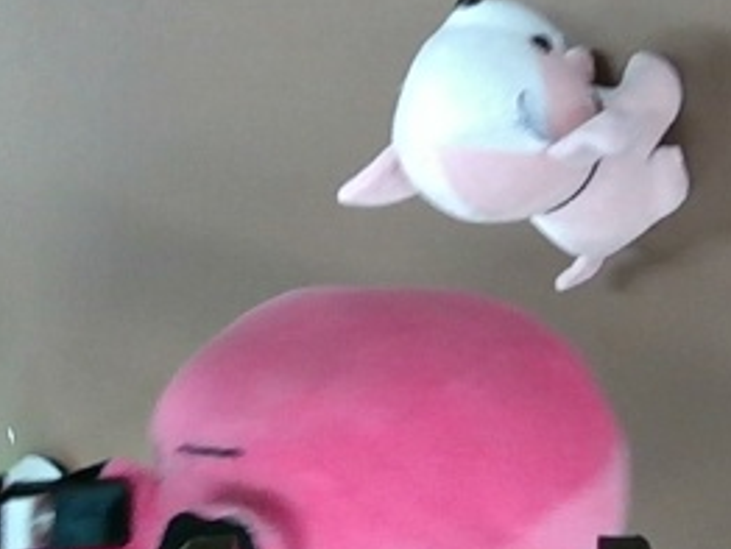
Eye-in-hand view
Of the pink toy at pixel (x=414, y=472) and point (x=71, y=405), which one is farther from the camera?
point (x=71, y=405)
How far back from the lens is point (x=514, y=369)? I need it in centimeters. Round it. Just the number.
26
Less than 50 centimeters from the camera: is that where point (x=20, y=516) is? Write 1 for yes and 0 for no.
1
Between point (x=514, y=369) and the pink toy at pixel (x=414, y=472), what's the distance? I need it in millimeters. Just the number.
38
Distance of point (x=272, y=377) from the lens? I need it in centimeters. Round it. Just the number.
26
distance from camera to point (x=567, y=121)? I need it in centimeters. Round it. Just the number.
51
